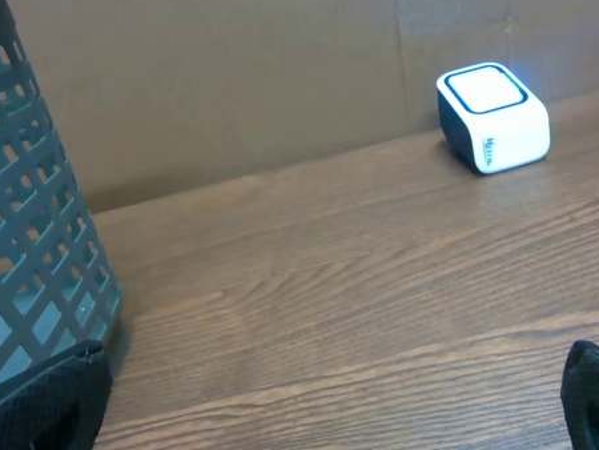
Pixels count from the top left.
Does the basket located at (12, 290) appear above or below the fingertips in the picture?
above

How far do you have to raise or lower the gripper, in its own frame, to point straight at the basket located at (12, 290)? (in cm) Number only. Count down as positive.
6.5

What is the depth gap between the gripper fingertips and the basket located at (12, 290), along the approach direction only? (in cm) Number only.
11.4

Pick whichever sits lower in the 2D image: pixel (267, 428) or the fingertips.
pixel (267, 428)

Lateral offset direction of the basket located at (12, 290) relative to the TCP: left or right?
left

